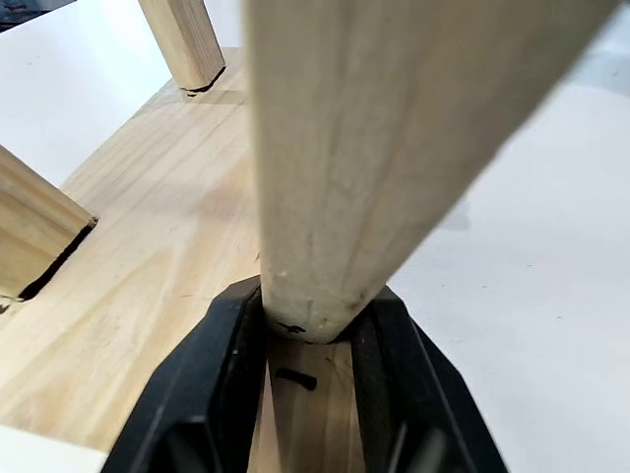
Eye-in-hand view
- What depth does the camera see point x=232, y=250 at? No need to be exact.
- 11 cm
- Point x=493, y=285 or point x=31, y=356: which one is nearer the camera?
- point x=31, y=356
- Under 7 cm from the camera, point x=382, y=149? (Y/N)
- Y
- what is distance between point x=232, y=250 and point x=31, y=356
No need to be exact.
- 7 cm
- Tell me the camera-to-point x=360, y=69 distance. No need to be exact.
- 3 cm
